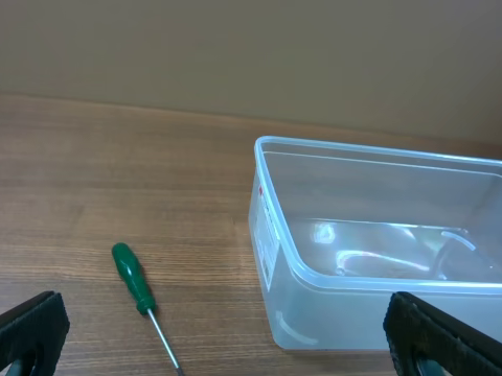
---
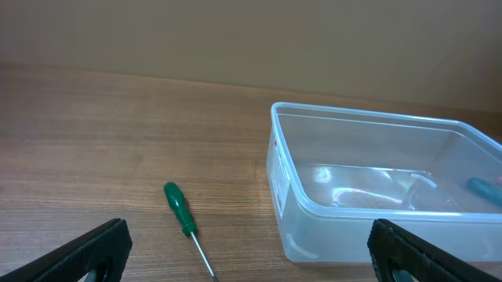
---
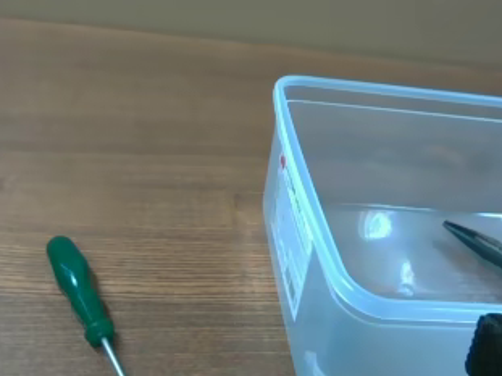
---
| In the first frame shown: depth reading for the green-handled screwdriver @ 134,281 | 0.272 m. |
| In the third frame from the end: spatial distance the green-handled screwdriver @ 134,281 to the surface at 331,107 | 0.500 m. |
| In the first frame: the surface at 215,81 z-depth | 0.578 m. |
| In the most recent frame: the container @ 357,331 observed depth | 0.215 m. |
